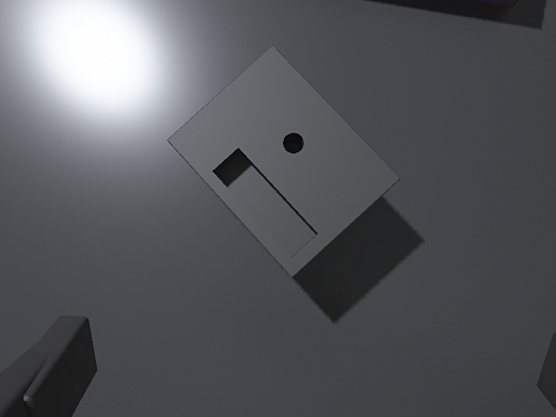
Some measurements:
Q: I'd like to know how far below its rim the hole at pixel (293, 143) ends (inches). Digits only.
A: 0.7
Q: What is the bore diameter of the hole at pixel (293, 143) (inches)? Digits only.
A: 0.4
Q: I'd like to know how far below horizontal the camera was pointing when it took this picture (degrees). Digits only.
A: 84
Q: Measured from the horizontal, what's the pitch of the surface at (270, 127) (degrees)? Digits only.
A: 0
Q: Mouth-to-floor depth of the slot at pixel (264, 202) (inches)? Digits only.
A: 0.5
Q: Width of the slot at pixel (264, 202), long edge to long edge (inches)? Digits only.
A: 0.7
